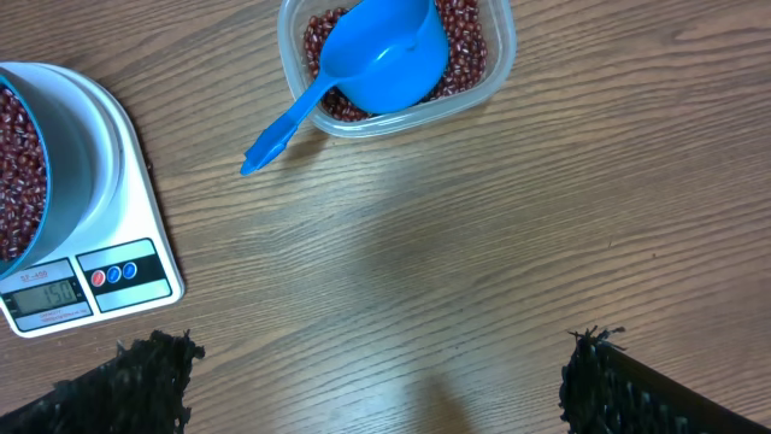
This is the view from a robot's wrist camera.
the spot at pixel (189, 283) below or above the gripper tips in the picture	above
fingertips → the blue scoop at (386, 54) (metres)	0.198
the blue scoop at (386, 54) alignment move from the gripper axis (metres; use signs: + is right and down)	0.001, -0.061
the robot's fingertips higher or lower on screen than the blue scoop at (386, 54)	lower
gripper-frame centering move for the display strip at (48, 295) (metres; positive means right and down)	-0.290, 0.132
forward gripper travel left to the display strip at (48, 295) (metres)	0.202
